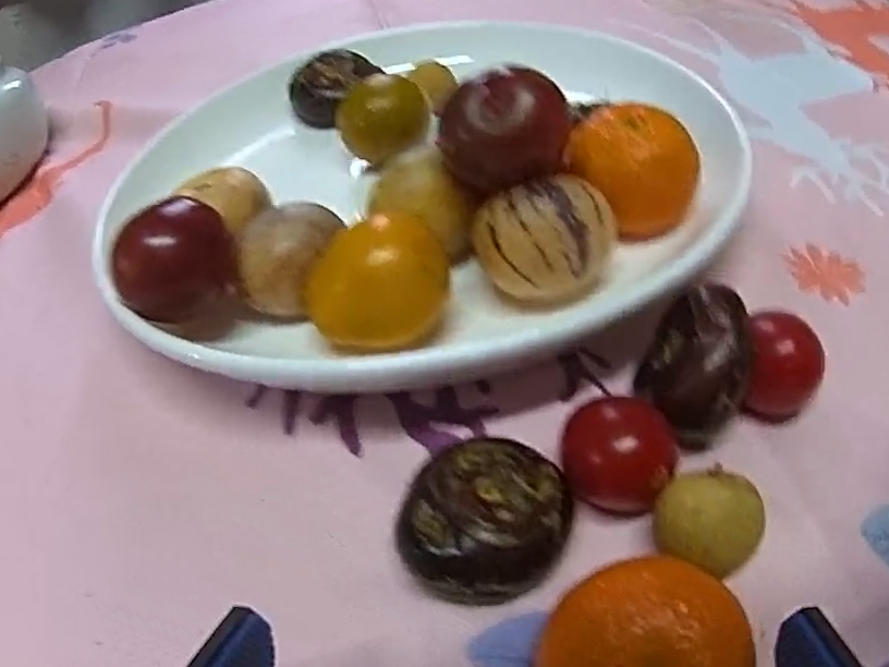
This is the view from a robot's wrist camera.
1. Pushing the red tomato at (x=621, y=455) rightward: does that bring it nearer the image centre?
no
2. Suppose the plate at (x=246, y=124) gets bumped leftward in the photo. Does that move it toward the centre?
no
